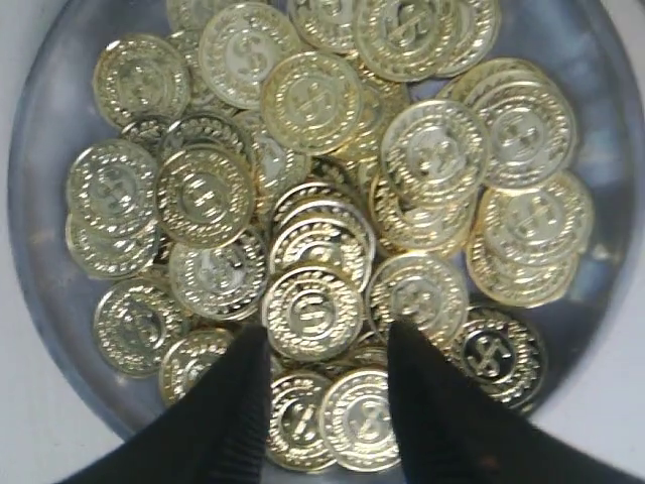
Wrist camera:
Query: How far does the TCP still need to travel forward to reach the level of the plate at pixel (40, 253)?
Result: I'd say 59 millimeters.
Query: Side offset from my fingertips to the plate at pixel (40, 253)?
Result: Something like 98 millimeters left.
